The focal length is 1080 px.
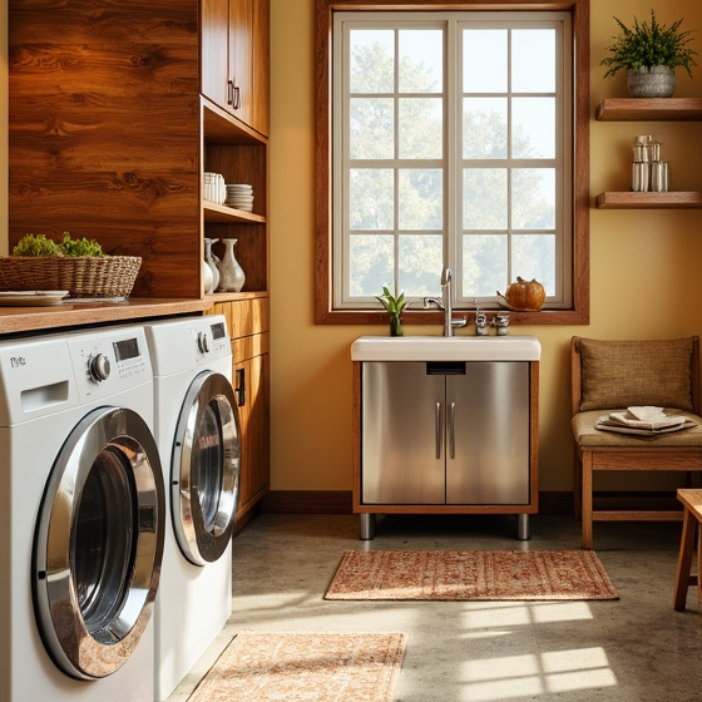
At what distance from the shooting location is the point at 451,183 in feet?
16.5

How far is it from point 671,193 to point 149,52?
2.28 m

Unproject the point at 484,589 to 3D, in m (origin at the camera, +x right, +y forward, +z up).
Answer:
(0.46, 3.73, -0.83)

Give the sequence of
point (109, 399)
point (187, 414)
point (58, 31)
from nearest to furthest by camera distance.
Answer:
point (109, 399) < point (187, 414) < point (58, 31)

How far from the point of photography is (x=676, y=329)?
16.1ft

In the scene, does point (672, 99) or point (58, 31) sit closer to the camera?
point (58, 31)

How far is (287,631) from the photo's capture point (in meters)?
3.32

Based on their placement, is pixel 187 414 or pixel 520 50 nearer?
pixel 187 414

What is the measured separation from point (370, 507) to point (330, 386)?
2.50 feet

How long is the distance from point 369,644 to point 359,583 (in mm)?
652

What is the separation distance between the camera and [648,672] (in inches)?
114

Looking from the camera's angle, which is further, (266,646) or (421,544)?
(421,544)

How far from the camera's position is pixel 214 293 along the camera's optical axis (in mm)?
4347

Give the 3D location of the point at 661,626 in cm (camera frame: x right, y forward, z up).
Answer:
(96, 329, -85)

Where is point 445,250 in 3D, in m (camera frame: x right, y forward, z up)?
(0.45, 5.06, 0.48)

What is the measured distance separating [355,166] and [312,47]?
578 mm

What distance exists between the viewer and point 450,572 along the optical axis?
397cm

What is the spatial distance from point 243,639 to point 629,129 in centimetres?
295

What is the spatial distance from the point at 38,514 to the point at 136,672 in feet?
2.21

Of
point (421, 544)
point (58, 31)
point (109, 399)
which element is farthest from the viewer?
point (421, 544)

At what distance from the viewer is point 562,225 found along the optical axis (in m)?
5.00

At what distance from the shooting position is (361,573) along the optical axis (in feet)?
13.0

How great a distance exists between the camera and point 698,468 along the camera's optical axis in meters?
4.11
